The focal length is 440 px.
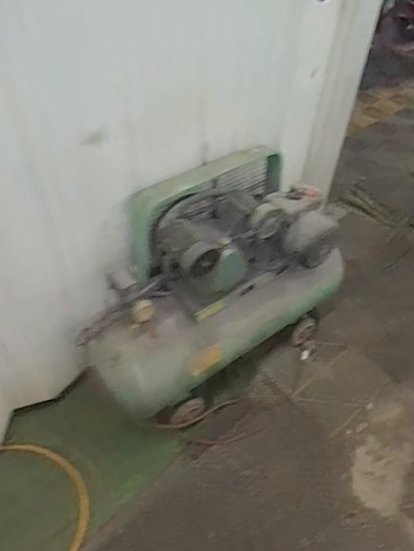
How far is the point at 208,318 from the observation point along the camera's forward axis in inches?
54.38

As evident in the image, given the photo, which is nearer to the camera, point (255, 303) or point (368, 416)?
point (255, 303)

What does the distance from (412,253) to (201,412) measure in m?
1.399

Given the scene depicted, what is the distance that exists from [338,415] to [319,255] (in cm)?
63.0

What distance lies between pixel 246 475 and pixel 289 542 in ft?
0.740

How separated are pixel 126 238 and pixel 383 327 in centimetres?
125.2

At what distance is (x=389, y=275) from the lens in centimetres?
215.9

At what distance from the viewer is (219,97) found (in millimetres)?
1440

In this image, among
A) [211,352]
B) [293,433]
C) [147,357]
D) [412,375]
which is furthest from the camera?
[412,375]

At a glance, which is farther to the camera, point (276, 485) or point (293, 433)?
point (293, 433)

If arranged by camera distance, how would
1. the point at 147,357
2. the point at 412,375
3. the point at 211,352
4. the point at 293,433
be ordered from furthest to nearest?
1. the point at 412,375
2. the point at 293,433
3. the point at 211,352
4. the point at 147,357

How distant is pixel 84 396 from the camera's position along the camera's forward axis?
155.1cm

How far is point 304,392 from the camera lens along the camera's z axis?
1.677 metres

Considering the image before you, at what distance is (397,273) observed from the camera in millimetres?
2161

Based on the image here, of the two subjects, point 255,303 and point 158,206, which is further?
point 255,303

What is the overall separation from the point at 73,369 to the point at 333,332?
3.555ft

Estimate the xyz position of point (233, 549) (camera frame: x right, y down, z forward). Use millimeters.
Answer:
(77, 795, 1275)

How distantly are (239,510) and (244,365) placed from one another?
520mm

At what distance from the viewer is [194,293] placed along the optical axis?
135.5 cm

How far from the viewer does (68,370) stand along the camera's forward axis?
1.539 m

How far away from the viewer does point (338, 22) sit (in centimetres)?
151.1

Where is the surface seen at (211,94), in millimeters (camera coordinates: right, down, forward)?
(15, -584, 1413)

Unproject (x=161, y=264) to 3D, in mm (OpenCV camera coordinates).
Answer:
(-149, -36, 1429)
